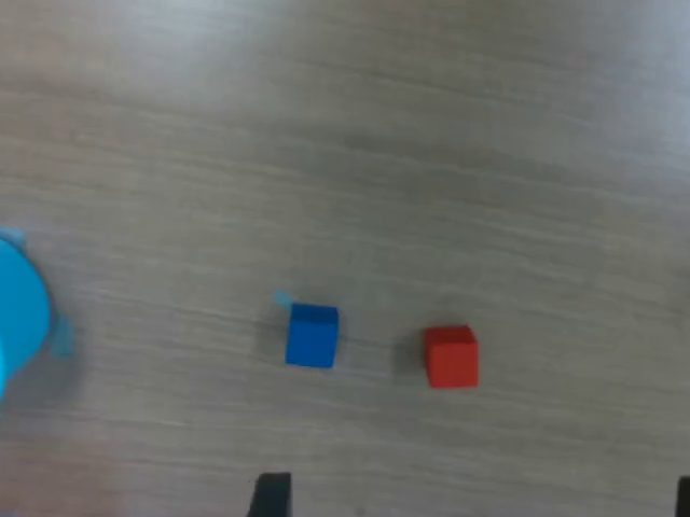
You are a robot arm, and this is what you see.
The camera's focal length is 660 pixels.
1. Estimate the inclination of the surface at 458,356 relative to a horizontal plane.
1°
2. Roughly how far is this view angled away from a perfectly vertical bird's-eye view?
15°
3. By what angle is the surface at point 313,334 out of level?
6°
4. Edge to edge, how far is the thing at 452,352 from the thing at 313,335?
2 inches
